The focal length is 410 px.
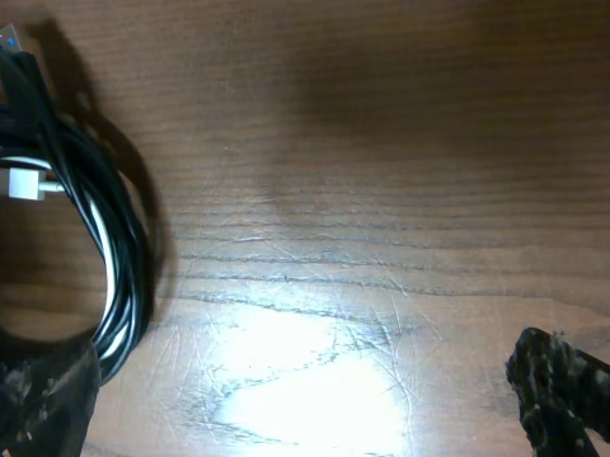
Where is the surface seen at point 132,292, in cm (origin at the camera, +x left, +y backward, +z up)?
(7.4, -17.5, -2.8)

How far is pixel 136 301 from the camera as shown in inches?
6.93

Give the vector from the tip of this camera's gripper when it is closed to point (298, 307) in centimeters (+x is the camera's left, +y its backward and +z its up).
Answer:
(0.1, -8.5, 0.0)

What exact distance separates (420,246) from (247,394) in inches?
4.02

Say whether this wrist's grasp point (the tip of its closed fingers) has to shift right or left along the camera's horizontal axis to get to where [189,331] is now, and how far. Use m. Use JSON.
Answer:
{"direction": "left", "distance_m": 0.050}

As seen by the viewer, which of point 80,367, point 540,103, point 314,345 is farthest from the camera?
point 314,345

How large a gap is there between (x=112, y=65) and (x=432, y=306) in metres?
0.171

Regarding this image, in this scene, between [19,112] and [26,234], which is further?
[26,234]

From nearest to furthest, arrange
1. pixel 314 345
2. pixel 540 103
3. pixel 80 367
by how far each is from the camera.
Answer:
pixel 80 367 → pixel 540 103 → pixel 314 345

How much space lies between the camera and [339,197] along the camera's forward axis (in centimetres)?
17.1

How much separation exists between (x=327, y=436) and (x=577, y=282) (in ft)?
0.407

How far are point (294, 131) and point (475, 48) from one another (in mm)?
77

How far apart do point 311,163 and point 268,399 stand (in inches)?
4.25

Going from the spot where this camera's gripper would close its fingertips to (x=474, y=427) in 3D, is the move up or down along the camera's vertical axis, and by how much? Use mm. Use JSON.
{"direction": "down", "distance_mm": 51}

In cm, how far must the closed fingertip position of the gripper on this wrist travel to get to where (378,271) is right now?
8.7

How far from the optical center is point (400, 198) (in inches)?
6.64

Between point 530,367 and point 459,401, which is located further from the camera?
point 459,401

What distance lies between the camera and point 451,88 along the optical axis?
0.161 metres

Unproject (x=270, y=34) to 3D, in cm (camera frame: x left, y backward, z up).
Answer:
(1.4, -16.6, 7.8)

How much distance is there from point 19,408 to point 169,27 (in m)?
0.153

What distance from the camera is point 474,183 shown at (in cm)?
16.5

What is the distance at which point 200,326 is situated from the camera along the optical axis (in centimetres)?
18.6

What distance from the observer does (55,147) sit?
0.538 feet

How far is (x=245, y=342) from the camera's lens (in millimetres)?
185

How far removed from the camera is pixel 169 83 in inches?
6.81

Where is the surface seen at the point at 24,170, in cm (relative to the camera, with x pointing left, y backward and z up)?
(12.8, -18.4, 2.6)

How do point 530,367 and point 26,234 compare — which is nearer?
point 530,367
